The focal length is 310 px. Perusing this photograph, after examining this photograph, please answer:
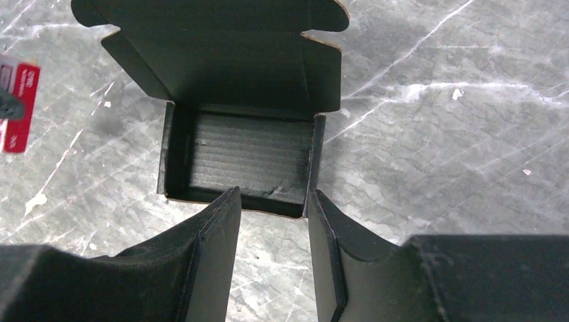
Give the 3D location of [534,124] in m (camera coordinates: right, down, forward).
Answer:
(0.187, -0.027, 0.225)

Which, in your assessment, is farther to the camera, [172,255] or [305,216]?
[305,216]

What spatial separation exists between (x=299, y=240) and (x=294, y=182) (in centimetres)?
5.0

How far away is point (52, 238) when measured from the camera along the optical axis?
1.043 feet

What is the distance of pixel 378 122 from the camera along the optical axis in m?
0.25

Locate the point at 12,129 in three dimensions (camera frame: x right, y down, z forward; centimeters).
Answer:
(-20.0, -2.3, 22.5)

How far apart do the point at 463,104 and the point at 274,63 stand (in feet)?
0.50

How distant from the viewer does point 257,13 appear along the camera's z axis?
0.510 ft

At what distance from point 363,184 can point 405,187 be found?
1.29 inches

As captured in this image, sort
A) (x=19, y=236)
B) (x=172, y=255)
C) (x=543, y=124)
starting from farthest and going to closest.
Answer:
(x=19, y=236) > (x=543, y=124) > (x=172, y=255)

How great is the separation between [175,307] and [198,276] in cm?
1.5

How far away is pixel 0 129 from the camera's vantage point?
0.22 meters

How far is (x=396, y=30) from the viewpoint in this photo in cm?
24.6

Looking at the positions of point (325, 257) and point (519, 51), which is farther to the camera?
point (519, 51)

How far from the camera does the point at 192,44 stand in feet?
0.61

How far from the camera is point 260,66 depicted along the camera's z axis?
194 mm

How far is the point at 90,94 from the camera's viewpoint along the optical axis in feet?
1.01

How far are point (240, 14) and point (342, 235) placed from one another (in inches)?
4.99

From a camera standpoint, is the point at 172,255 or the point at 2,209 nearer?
the point at 172,255

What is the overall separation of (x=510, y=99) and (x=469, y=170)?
0.06 m

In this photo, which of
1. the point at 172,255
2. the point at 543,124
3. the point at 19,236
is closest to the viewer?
the point at 172,255

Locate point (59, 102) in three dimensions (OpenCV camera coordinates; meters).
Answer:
(-0.233, -0.060, 0.316)

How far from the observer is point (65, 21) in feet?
1.03
